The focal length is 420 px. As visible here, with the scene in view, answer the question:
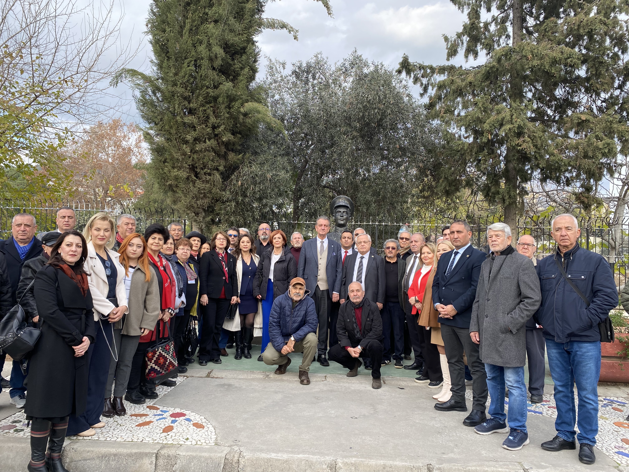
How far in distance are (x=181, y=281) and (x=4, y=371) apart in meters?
2.68

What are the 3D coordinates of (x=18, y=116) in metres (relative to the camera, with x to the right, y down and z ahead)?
(-4.95, -2.00, 7.00)

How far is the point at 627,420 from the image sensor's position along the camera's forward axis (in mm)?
4391

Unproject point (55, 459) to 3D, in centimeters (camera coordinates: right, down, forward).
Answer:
(-205, 177, 332)

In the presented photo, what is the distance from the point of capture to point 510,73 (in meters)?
13.1

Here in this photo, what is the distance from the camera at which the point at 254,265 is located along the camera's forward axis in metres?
6.85

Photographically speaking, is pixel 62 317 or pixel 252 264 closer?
pixel 62 317

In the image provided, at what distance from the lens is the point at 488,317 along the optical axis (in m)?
3.94

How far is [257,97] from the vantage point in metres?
13.3

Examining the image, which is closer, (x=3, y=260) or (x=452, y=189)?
(x=3, y=260)

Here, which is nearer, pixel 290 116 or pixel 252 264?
pixel 252 264

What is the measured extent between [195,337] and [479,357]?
3984 millimetres

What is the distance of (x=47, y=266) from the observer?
10.8ft

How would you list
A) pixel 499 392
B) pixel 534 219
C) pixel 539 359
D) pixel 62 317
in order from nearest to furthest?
pixel 62 317 → pixel 499 392 → pixel 539 359 → pixel 534 219

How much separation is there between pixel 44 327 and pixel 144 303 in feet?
3.98

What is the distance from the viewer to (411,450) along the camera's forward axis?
3.55 metres

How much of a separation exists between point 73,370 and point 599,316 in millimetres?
4309

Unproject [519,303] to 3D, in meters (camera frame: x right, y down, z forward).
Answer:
(1.87, 0.62, 3.83)

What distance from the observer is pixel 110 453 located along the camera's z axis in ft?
11.5

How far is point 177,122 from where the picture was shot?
40.8ft

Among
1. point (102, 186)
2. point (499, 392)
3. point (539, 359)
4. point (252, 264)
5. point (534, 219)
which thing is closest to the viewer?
point (499, 392)

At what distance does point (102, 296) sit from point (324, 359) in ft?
11.8

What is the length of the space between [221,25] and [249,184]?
4825 mm
